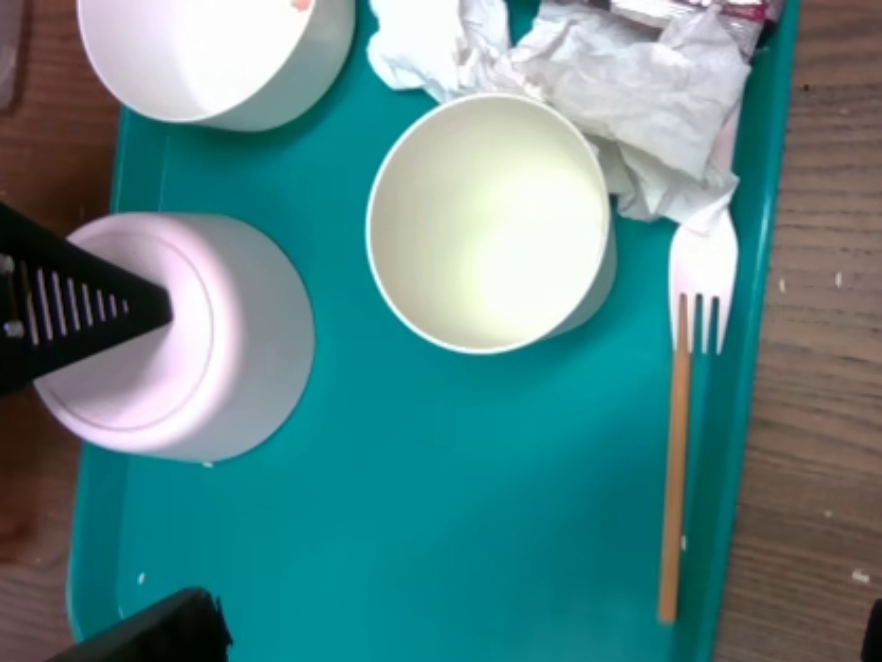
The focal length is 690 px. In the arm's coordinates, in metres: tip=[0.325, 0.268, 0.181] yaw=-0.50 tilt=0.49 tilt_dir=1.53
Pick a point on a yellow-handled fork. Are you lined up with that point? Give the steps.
Yellow-handled fork: pixel (675, 487)
Spot straight below the gripper: (652, 467)
Gap right in the picture ≈ 0.009 m
Gap up in the picture ≈ -0.008 m
Picture right, in the arm's axes = (cos(yaw), sin(yaw)) = (cos(-0.50), sin(-0.50)) = (0.878, -0.479)
Picture up, in the arm's axes = (-sin(yaw), cos(yaw)) = (0.479, 0.878)
Move = gap right · picture right + gap up · picture up = 0.009 · (0.878, -0.479) + (-0.008) · (0.479, 0.878) = (0.004, -0.011) m
Goal = tip + move = (0.325, 0.268) + (0.004, -0.011) = (0.329, 0.257) m
Distance to move = √(0.004² + (-0.011)²) = 0.012 m
Lined up (within 0.02 m)? 0.012 < 0.02, so yes
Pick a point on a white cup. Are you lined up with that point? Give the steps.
White cup: pixel (489, 223)
Spot straight below the gripper: (652, 467)
Gap right in the picture ≈ -0.060 m
Gap up in the picture ≈ 0.095 m
Picture right, in the arm's axes = (cos(yaw), sin(yaw)) = (cos(-0.50), sin(-0.50)) = (0.878, -0.479)
Picture up, in the arm's axes = (-sin(yaw), cos(yaw)) = (0.479, 0.878)
Move = gap right · picture right + gap up · picture up = -0.060 · (0.878, -0.479) + 0.095 · (0.479, 0.878) = (-0.007, 0.112) m
Goal = tip + move = (0.325, 0.268) + (-0.007, 0.112) = (0.318, 0.380) m
Distance to move = √((-0.007)² + 0.112²) = 0.112 m
Lined up (within 0.02 m)? 0.112 ≥ 0.02, so no
